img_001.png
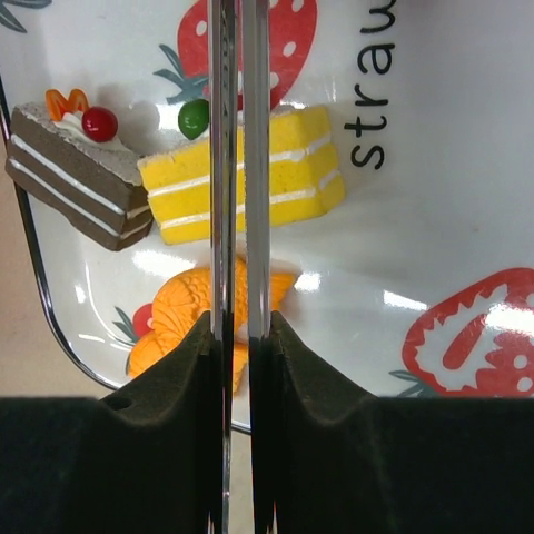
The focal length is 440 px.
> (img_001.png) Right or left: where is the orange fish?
left
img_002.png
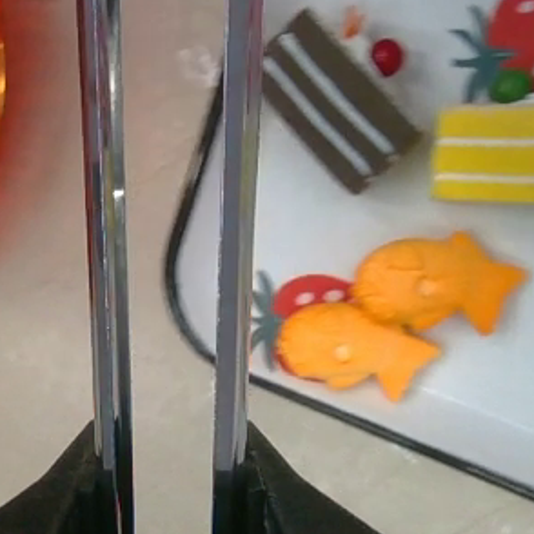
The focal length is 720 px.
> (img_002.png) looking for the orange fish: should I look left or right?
right
